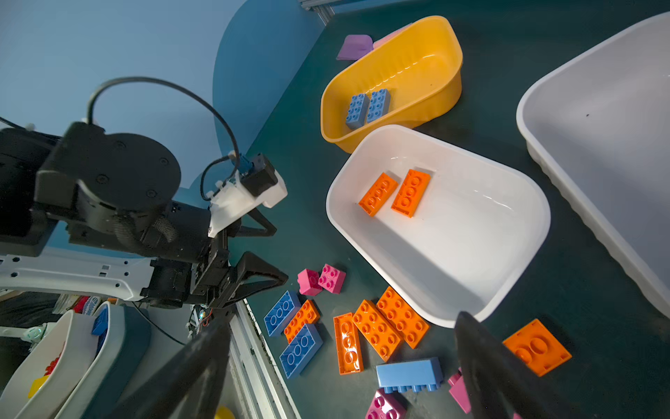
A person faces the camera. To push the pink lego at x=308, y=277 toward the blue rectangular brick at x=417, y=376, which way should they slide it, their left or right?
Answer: Left
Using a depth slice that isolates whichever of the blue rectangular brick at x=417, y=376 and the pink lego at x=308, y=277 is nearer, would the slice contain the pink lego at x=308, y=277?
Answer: No
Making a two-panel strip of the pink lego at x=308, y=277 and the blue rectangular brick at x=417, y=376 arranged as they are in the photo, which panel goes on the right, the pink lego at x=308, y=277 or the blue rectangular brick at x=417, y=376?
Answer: The blue rectangular brick
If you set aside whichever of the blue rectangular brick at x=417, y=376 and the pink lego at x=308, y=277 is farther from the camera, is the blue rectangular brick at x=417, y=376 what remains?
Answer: Yes
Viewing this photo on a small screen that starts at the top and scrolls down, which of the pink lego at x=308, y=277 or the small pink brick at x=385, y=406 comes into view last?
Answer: The small pink brick
